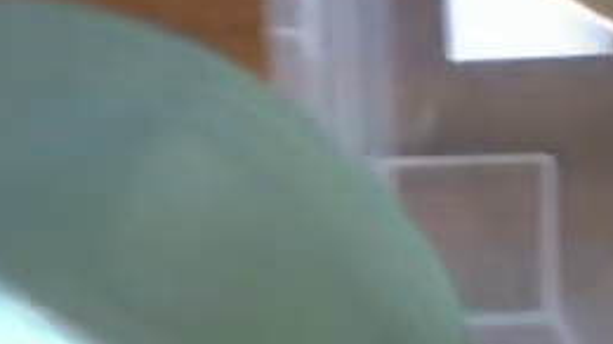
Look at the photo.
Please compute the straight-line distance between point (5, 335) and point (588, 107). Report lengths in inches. 9.9
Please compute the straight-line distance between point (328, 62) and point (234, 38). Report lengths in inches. 1.6
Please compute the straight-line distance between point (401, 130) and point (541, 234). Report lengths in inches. 3.0
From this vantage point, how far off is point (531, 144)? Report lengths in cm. 31.8
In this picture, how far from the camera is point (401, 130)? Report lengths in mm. 327
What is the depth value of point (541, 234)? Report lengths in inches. 12.9
